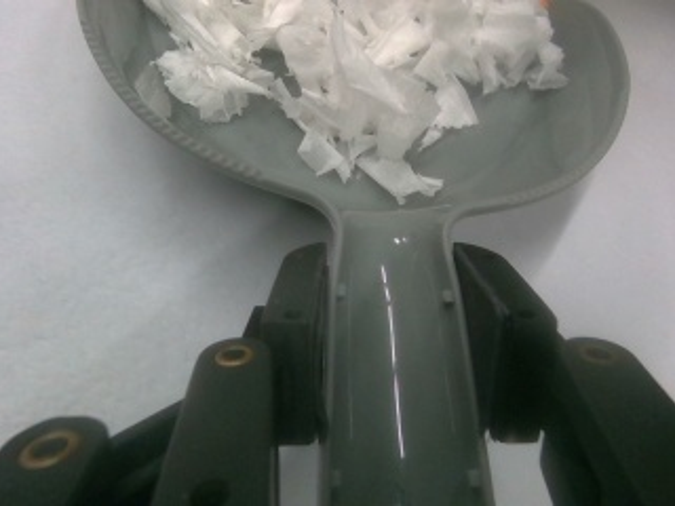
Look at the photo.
Weighing the scraps located at (363, 72) against the dustpan handle located at (395, 359) for camera distance, the nearer is the dustpan handle.
The distance between the lens and the spot at (49, 171) is 5.4 inches.
The camera sees the spot at (342, 275) at a depth of 3.7 inches.
In camera coordinates, the spot at (604, 363) has a depth of 2.6 inches.
Seen from the camera, the spot at (180, 188) lies at a depth of 5.7 inches.
From the viewpoint of this photo, the spot at (60, 159) is 5.5 inches away.
